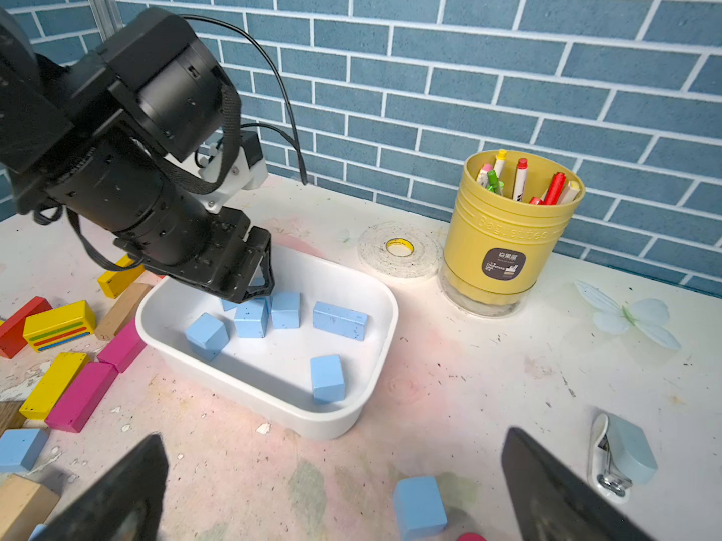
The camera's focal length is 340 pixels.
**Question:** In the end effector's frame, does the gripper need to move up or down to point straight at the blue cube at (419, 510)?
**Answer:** Down

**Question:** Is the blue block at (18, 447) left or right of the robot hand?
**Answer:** Left

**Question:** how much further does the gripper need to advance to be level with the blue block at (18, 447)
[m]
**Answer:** Around 0.127 metres

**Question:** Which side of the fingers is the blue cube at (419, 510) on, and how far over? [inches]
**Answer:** 2.7 inches to the right

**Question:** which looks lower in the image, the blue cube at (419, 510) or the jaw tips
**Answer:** The blue cube at (419, 510)

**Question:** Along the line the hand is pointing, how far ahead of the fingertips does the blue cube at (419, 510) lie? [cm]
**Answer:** Around 8.3 centimetres

